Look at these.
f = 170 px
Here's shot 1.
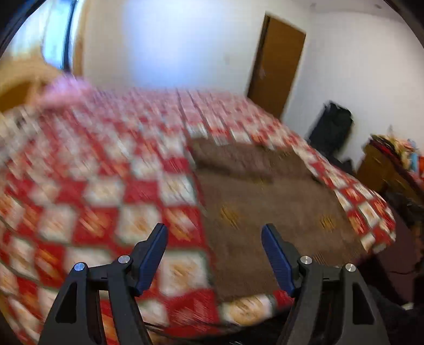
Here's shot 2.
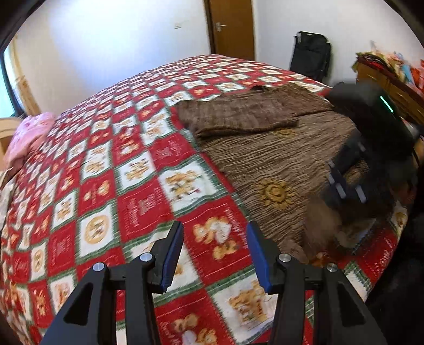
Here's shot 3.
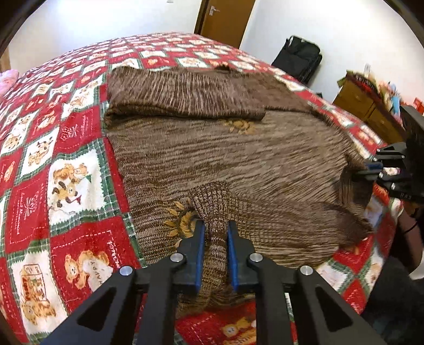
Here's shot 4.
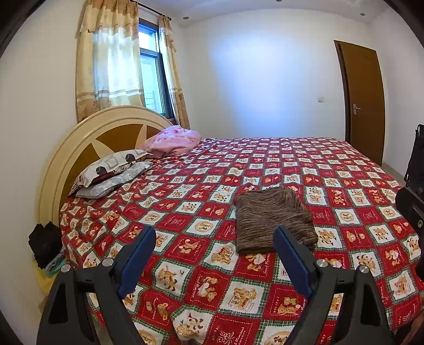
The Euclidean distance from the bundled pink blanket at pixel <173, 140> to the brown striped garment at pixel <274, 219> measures 116.0 centimetres.
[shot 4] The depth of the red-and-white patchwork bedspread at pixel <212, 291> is 26.0 centimetres.
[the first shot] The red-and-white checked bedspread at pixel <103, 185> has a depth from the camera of 31.4 centimetres.
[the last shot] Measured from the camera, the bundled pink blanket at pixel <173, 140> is 137.2 centimetres away.
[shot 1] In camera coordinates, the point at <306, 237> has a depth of 28.6 centimetres.
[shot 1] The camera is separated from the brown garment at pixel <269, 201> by 35.8 centimetres.
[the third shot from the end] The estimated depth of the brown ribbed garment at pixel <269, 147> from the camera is 27.1 centimetres.
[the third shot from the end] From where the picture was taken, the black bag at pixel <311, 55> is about 122.3 centimetres away.
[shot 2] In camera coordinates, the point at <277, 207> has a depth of 20.0 centimetres.
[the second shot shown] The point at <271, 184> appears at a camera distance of 22.2 centimetres.
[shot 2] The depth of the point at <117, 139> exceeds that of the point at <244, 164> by 12.1 centimetres.
